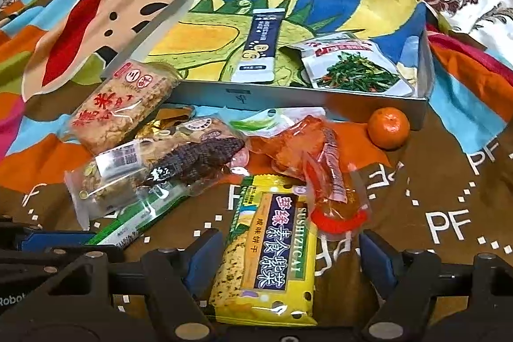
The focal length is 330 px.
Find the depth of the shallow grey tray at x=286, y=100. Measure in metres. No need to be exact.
0.29 metres.

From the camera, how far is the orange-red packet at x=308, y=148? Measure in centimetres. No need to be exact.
22 centimetres.

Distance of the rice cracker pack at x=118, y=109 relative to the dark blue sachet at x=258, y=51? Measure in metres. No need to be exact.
0.17 metres.

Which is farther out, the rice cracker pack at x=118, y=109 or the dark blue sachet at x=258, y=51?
The dark blue sachet.

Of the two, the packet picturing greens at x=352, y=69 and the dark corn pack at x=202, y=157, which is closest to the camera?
The dark corn pack.

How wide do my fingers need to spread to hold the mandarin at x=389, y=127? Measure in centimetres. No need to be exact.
3 centimetres.

